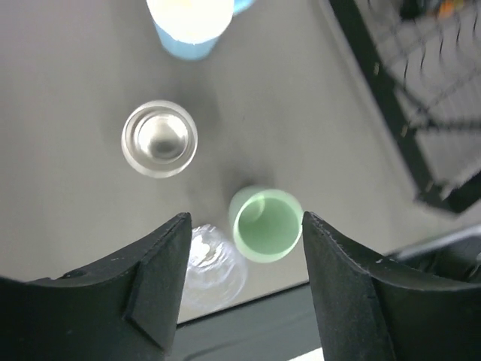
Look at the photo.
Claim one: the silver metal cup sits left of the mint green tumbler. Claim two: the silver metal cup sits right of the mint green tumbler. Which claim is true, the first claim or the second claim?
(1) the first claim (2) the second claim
1
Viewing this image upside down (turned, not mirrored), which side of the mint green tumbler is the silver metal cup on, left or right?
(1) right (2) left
1
